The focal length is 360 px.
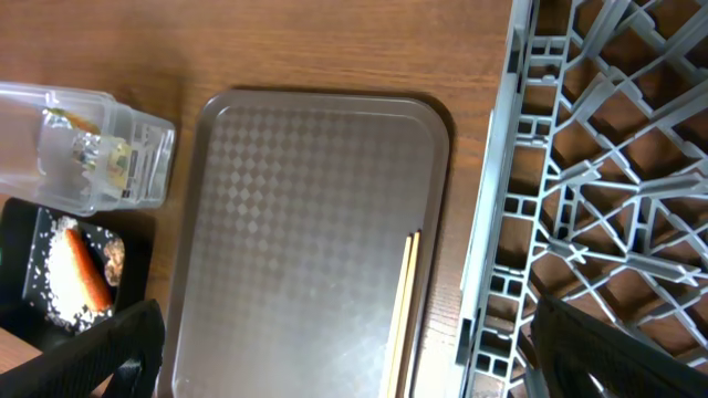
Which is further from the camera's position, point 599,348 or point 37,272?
point 37,272

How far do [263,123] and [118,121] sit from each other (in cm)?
15.3

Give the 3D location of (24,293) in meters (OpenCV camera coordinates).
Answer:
(-0.509, 0.150, 0.556)

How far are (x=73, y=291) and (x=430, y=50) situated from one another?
22.48 inches

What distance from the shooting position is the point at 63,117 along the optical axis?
1.379 ft

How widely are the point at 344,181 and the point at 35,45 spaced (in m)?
0.609

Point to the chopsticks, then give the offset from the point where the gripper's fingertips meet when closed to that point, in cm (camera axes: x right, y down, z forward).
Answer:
(404, 299), offset (5.1, 6.0, 24.2)

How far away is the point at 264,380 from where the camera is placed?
1.281ft

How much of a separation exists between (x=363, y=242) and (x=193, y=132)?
26.5cm

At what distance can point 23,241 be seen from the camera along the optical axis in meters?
0.548

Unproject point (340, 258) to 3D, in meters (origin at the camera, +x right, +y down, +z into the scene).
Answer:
(-0.011, 0.062, 0.366)

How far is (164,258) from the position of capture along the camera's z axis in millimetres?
456

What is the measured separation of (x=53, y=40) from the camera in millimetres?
574

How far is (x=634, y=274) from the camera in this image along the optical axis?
27.3cm

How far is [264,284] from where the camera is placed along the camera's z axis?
1.302 feet

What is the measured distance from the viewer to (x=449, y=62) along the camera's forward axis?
0.339 metres

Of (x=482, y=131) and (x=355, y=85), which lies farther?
(x=355, y=85)

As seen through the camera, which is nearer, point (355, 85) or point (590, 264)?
point (590, 264)
